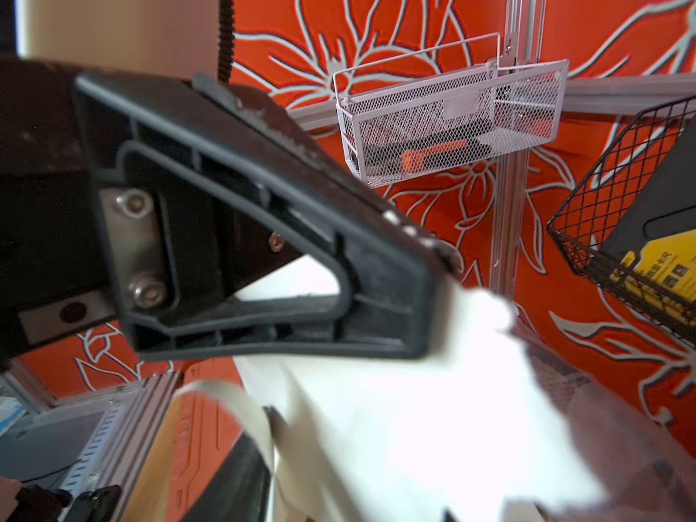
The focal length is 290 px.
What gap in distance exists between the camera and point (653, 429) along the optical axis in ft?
0.531

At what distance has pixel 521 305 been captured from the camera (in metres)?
0.620

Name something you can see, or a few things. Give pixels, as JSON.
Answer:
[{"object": "blurred receipt", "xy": [445, 429]}]

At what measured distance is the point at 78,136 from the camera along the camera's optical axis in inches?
2.36

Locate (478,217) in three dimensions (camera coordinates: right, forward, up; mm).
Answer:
(257, 590, 81)

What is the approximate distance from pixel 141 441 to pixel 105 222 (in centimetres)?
63.0

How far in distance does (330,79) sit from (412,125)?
0.184 metres

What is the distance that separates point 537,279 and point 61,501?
0.772 m

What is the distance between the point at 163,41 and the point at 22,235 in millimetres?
61

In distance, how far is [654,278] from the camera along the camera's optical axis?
0.215 metres

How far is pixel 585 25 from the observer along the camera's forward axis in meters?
0.364

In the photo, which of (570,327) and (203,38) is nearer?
(203,38)

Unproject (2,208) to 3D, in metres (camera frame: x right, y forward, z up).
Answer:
(-0.071, 0.057, 0.010)

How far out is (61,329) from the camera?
7.5cm

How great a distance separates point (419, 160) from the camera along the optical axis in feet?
1.176

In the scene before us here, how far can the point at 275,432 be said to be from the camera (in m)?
0.085

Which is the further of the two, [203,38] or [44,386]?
[44,386]

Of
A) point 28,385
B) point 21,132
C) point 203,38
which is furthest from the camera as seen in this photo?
point 28,385
